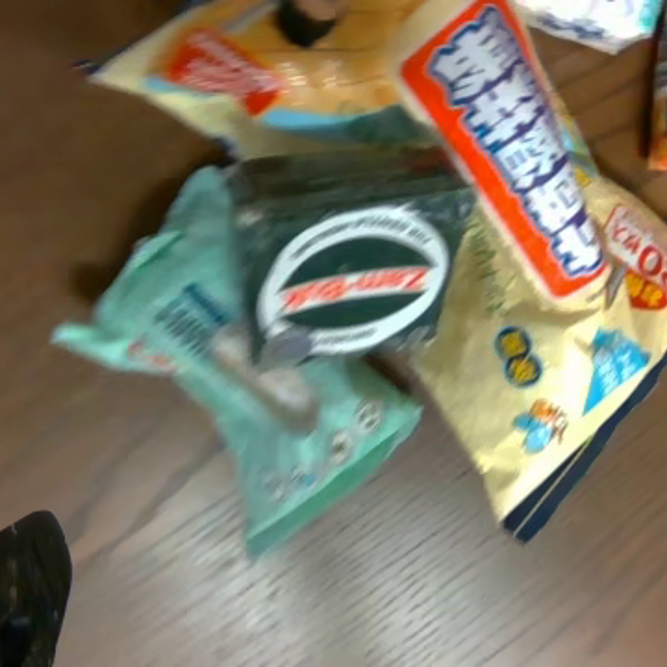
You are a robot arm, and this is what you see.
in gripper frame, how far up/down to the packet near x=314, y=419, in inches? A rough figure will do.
2 in down
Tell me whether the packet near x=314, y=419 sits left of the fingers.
yes
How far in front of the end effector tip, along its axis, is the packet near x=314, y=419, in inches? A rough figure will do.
4 in
